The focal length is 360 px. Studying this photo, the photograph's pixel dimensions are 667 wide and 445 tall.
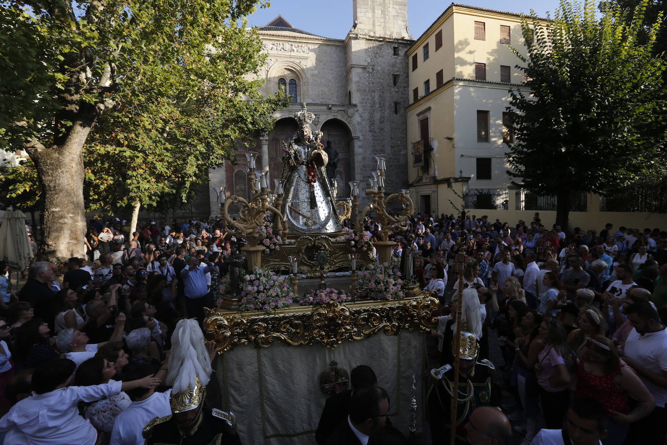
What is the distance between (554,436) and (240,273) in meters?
3.81

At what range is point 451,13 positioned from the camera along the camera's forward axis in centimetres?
2338

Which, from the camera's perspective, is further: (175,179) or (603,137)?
(175,179)

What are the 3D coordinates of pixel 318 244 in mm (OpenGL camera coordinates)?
(-266, -384, -6234)

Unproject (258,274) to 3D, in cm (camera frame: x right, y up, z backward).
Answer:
(-102, -71, -487)

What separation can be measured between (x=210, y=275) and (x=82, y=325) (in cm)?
308

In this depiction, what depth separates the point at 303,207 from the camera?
6.84 m

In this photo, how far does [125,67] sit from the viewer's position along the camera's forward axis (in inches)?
406

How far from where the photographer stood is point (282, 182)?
23.4 ft

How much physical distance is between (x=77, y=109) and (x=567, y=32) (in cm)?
1731

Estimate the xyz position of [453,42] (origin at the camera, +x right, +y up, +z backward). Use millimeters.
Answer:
(7888, 11776, -23531)

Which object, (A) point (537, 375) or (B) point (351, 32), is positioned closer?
(A) point (537, 375)

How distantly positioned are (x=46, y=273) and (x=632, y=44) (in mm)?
18634

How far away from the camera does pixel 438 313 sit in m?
5.66

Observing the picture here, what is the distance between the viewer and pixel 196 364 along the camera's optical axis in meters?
2.93

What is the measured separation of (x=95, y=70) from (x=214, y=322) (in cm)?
952

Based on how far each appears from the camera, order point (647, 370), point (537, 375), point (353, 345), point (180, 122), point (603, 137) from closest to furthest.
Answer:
point (647, 370), point (537, 375), point (353, 345), point (603, 137), point (180, 122)

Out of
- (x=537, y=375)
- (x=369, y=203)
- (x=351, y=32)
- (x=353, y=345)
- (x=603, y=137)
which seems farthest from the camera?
(x=351, y=32)

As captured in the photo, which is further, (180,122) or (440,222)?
(440,222)

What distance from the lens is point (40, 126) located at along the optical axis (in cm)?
1184

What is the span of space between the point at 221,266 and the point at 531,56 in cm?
1474

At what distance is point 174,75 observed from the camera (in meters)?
12.4

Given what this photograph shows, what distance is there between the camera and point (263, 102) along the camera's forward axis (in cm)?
2072
